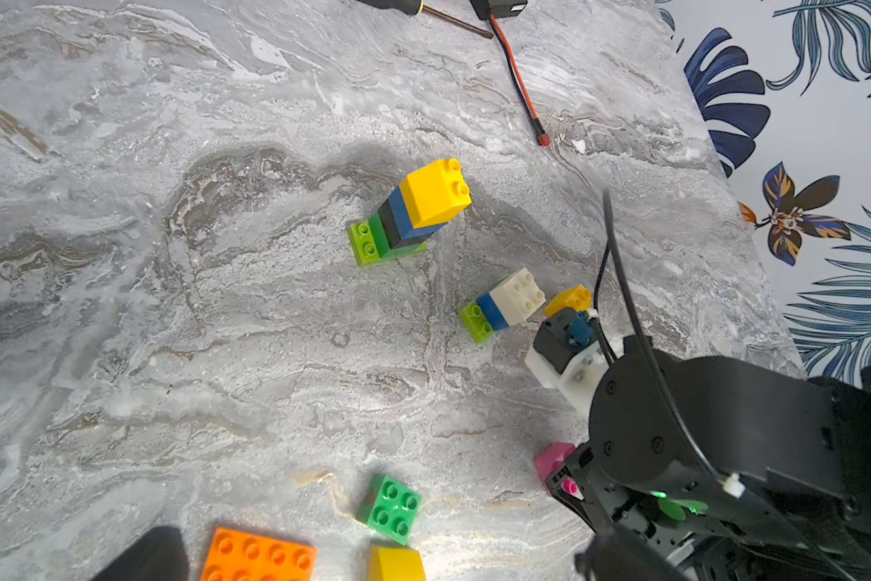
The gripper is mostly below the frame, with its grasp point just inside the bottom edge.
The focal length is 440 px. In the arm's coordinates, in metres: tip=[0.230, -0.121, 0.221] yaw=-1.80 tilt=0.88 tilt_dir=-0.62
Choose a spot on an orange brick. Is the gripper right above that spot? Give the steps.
Orange brick: at (259, 570)
Going straight down, the gripper lands at: (251, 491)
Gap right in the image ~ 0.007 m
Gap up in the image ~ -0.040 m
Image right, in the arm's axes = (cos(yaw), sin(yaw)) = (cos(-1.80), sin(-1.80)) = (-0.227, -0.974)
Image up, in the arm's axes = (-sin(yaw), cos(yaw)) = (0.974, -0.227)
Move = gap right * image right + gap up * image up = 0.007 * (-0.227, -0.974) + (-0.040) * (0.974, -0.227) = (-0.041, 0.002) m
Target = tip + move = (0.230, -0.121) + (-0.041, 0.002) = (0.189, -0.119) m
Distance to move = sqrt((-0.041)**2 + 0.002**2) = 0.041 m
Lined up (within 0.02 m)? 0.041 >= 0.02, so no
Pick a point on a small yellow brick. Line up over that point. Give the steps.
Small yellow brick: at (580, 292)
Going straight down, the gripper lands at: (251, 491)
Gap right in the image ~ 0.284 m
Gap up in the image ~ 0.158 m
Image right, in the arm's axes = (cos(yaw), sin(yaw)) = (cos(-1.80), sin(-1.80)) = (-0.227, -0.974)
Image up, in the arm's axes = (-sin(yaw), cos(yaw)) = (0.974, -0.227)
Move = gap right * image right + gap up * image up = 0.284 * (-0.227, -0.974) + 0.158 * (0.974, -0.227) = (0.089, -0.312) m
Target = tip + move = (0.230, -0.121) + (0.089, -0.312) = (0.319, -0.433) m
Distance to move = sqrt(0.089**2 + (-0.312)**2) = 0.324 m
Lined up already (within 0.02 m)? 0.324 >= 0.02, so no
